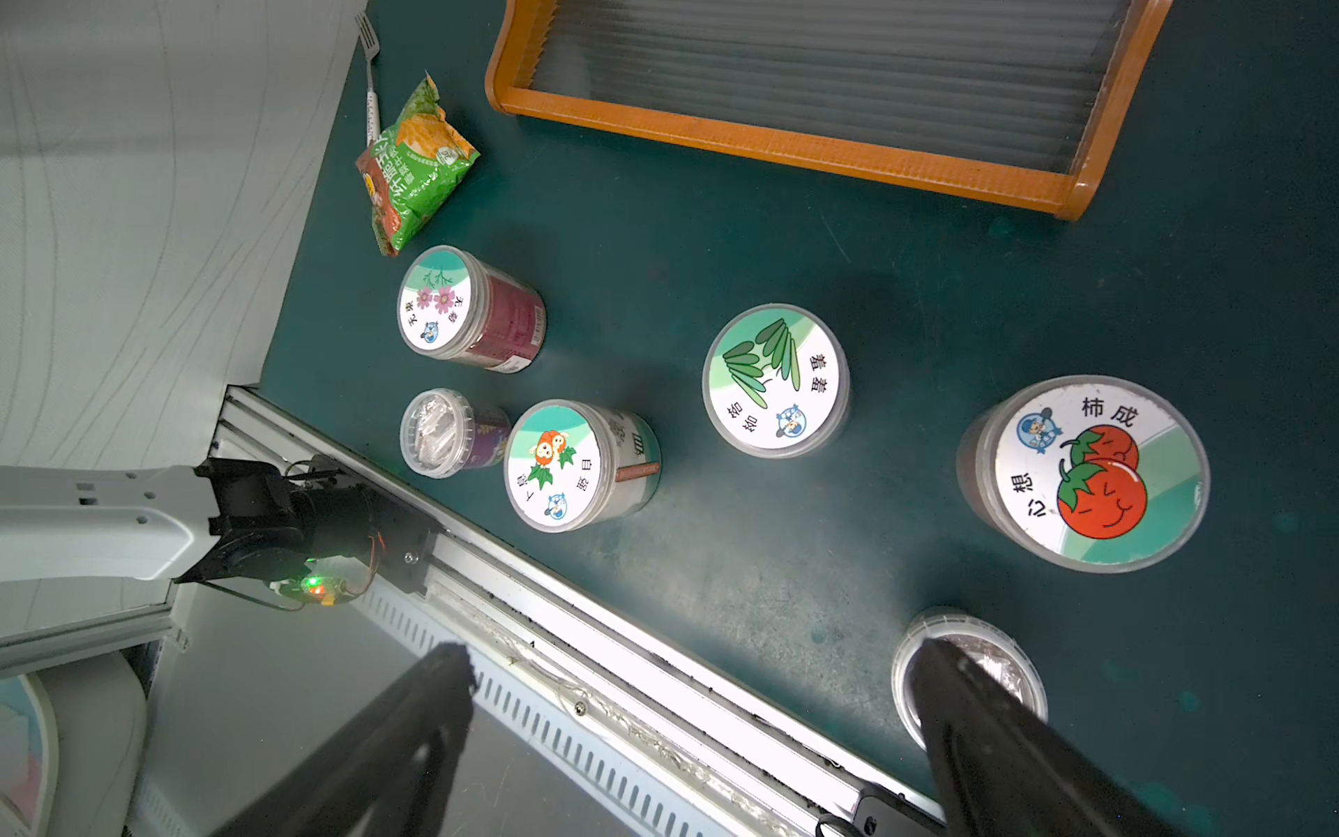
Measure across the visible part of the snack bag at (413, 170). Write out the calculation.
Real span ≈ 9.4 cm
Opposite edges: (377, 140), (445, 197)
Span in pixels = √((445 - 377)² + (197 - 140)²) = 89 px
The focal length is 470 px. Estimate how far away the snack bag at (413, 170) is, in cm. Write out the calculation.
Distance = focal length × real span / span in pixels = 470 × 9.4 / 89 = 49.6 cm
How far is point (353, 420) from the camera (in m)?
0.526
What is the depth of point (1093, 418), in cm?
21.5
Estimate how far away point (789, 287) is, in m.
0.361
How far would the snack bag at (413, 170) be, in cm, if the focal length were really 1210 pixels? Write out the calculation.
Distance = focal length × real span / span in pixels = 1210 × 9.4 / 89 = 127.8 cm
